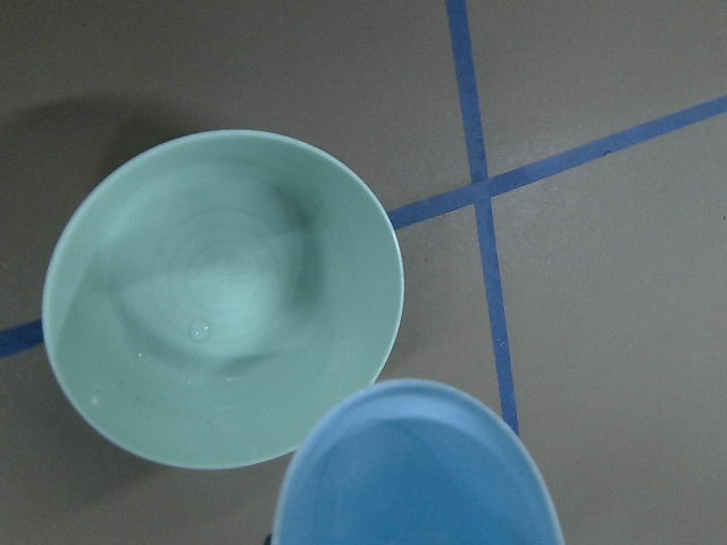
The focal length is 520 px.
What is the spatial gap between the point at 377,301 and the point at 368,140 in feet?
0.235

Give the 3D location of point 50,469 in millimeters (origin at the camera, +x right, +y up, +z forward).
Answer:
(-124, -79, 207)

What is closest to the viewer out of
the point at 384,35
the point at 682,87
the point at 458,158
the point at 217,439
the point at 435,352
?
the point at 217,439

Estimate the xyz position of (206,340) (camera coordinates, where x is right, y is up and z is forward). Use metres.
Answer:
(-0.064, -0.028, 0.214)

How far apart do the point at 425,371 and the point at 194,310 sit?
0.122 metres

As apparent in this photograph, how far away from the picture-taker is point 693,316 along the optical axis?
351 millimetres

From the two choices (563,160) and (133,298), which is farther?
(563,160)

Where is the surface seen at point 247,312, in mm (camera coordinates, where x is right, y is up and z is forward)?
(-49, -18, 218)

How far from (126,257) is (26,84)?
0.065 metres

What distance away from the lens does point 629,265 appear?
0.313 metres

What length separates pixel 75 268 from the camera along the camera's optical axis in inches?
6.55

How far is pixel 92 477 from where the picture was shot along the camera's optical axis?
21.5 centimetres

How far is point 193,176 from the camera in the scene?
0.191 m

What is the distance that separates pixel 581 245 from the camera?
29.3 cm

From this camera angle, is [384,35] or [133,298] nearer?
[133,298]

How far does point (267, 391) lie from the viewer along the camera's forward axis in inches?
8.47

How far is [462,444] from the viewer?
0.180 meters

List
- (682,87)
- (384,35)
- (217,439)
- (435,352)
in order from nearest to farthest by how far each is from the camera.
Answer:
(217,439)
(384,35)
(435,352)
(682,87)

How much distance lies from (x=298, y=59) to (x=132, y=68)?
61mm

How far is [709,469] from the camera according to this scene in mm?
409

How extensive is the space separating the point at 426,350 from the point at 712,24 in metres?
0.245

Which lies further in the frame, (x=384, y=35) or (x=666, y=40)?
(x=666, y=40)

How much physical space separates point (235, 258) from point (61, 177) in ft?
0.220
